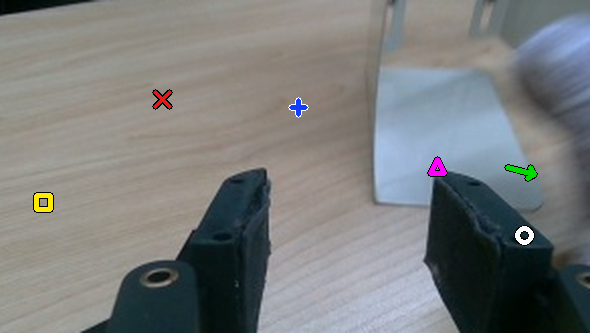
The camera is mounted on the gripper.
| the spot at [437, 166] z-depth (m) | 0.237 |
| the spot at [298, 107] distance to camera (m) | 0.281 |
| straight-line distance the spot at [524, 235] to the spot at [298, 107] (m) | 0.218 |
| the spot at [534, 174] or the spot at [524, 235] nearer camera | spot at [524, 235] |
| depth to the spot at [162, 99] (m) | 0.289 |
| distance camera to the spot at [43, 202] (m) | 0.219 |
